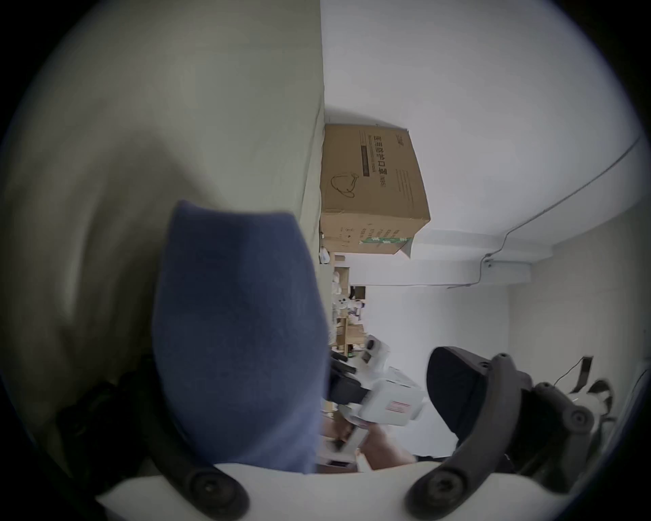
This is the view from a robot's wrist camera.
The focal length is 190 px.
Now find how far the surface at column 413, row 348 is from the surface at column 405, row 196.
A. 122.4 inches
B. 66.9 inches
A.
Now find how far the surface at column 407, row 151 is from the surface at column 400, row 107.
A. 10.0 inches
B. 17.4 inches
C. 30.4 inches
A.
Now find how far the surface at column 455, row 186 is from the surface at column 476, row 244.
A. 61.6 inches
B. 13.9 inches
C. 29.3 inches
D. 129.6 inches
A.
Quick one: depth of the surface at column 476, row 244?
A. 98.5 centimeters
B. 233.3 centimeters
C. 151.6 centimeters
B.
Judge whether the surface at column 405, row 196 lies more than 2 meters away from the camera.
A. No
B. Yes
A.
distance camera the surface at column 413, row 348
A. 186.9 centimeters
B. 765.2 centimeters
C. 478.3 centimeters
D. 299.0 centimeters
D.
